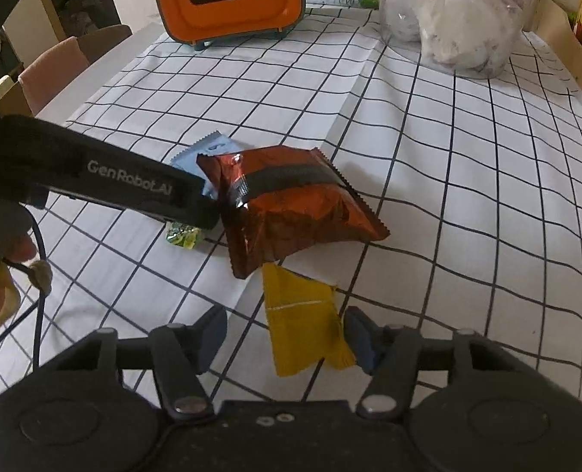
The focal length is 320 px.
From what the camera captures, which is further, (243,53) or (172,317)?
(243,53)

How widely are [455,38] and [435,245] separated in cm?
26.2

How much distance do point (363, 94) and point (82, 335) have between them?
12.71 inches

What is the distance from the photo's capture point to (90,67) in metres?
0.42

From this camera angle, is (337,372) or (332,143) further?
(332,143)

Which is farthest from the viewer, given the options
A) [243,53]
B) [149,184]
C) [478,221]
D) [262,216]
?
[243,53]

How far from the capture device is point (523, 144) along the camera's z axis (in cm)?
25.2

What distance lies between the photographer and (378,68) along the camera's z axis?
0.32 metres

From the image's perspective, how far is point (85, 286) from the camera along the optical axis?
0.20m

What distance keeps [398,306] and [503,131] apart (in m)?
0.23

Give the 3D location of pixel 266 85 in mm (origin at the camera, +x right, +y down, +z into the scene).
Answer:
(-26, -161, 315)

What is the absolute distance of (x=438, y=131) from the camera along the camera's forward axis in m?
0.26

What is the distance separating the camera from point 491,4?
0.748ft

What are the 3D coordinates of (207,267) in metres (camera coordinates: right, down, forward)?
(-0.055, 0.021, 0.206)

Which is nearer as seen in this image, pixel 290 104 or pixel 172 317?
pixel 172 317

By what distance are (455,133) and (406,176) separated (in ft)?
0.28

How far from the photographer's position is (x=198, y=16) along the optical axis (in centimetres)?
33.2

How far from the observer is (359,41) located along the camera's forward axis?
356mm

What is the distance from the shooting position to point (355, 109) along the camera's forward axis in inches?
10.97

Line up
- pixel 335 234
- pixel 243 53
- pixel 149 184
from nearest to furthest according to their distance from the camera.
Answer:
pixel 149 184, pixel 335 234, pixel 243 53

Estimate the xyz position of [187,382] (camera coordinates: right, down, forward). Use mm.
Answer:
(-23, 32, 63)

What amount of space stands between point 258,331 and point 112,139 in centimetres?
25.8

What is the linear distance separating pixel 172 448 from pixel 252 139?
25.5 cm
